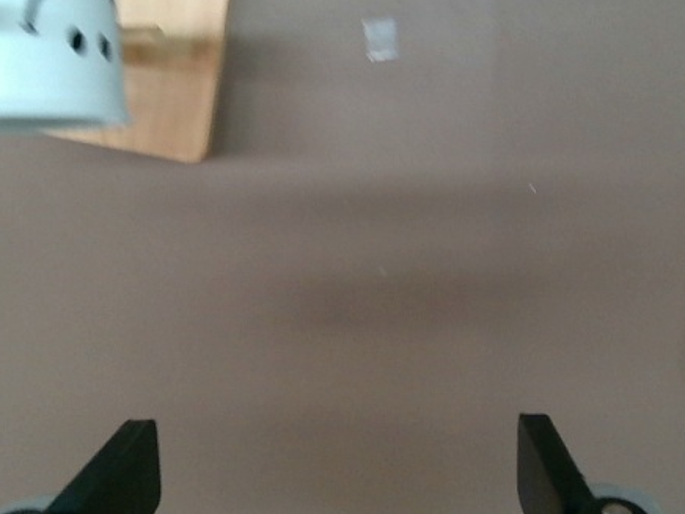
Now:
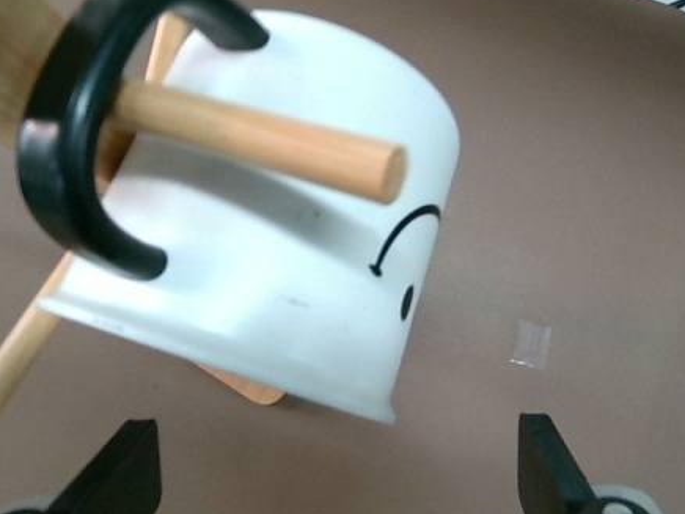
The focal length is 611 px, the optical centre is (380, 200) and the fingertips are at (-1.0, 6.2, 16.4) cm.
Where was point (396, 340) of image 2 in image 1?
[75, 65]
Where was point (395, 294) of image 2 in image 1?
[58, 41]
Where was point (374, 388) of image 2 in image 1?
[54, 94]
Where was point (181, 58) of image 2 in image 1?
out of view
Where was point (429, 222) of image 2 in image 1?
out of view
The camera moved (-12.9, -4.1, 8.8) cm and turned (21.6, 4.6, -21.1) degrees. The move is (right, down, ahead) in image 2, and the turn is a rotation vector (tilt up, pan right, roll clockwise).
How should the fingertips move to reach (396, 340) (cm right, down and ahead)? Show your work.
In image 1: (75, 65)
Lens distortion: small
Corrected for the turn = (75, 65) rotated by (-21.6, -4.6, 21.1) degrees = (55, 183)
Shift in x = 55 - 396 = -341 px
Pixels from centre = 55 - 380 = -325 px
Depth = (focal length * move right - pixels from centre * move ahead) / shift = (611 * (-12.9) - (-325) * 8.8) / (-341) = (-7881.9 - (-2860)) / (-341) = -5021.9 / (-341) = 14.7 cm
Right of the camera = (x - centre x) * depth / focal length = (396 - 380) * 14.7 / 611 = 0.4 cm
Down from the camera = (y - centre y) * depth / focal length = (340 - 200) * 14.7 / 611 = 3.4 cm
From the fingertips = (right, down, depth) - fingertips = (0.4, 3.4, 14.7) - (-1.0, 6.2, 16.4) = (1.4, -2.8, -1.7) cm
Between the fingers? no
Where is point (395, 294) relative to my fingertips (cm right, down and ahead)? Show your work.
In image 1: (58, 41)
Lens distortion: small
Corrected for the turn = (58, 41) rotated by (-21.6, -4.6, 21.1) degrees = (52, 156)
Shift in x = 52 - 395 = -343 px
Pixels from centre = 52 - 380 = -328 px
Depth = (focal length * move right - pixels from centre * move ahead) / shift = (611 * (-12.9) - (-328) * 8.8) / (-343) = (-7881.9 - (-2886.4)) / (-343) = -4995.5 / (-343) = 14.6 cm
Right of the camera = (x - centre x) * depth / focal length = (395 - 380) * 14.6 / 611 = 0.4 cm
Down from the camera = (y - centre y) * depth / focal length = (294 - 200) * 14.6 / 611 = 2.2 cm
From the fingertips = (right, down, depth) - fingertips = (0.4, 2.2, 14.6) - (-1.0, 6.2, 16.4) = (1.4, -4.0, -1.8) cm
Between the fingers? no
